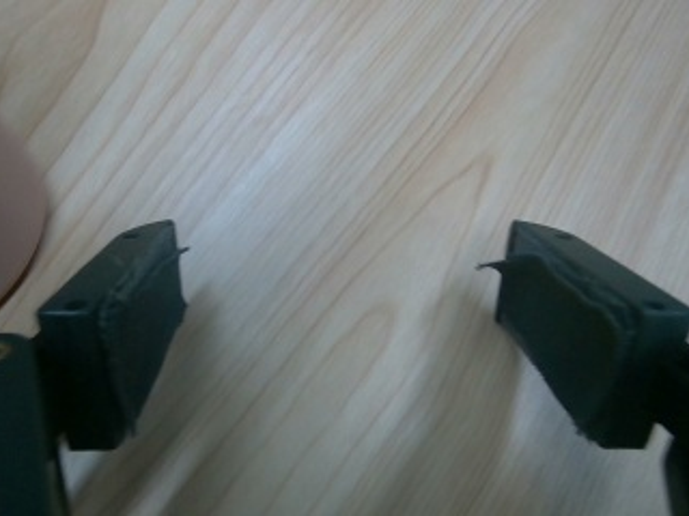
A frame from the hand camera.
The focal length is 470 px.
What's the distance to point x=179, y=338 from the camera position?
A: 26 cm
B: 6 cm
C: 10 cm
D: 16 cm
Answer:
C: 10 cm
Can you tell me whether point x=244, y=383 or point x=440, y=33 is closer to the camera?
A: point x=244, y=383
B: point x=440, y=33
Answer:
A: point x=244, y=383
How far away does point x=388, y=173 sit from the point where this was shot?
A: 8 cm
B: 12 cm
C: 19 cm
Answer:
B: 12 cm
how far is point x=388, y=173 from point x=233, y=418 in real life
A: 7 cm
B: 19 cm
C: 4 cm
D: 12 cm
Answer:
A: 7 cm
Let me check the distance from point x=440, y=33 to point x=244, y=383.
A: 22 cm
B: 12 cm
Answer:
B: 12 cm
Find the distance between point x=179, y=338 and point x=427, y=443.
A: 3 cm
B: 4 cm
C: 6 cm
Answer:
C: 6 cm
How much distance separates the camera from point x=427, y=443?
A: 17 cm
B: 10 cm
Answer:
B: 10 cm
How far from the camera would you say point x=296, y=228 is?
A: 6 cm
B: 11 cm
Answer:
B: 11 cm
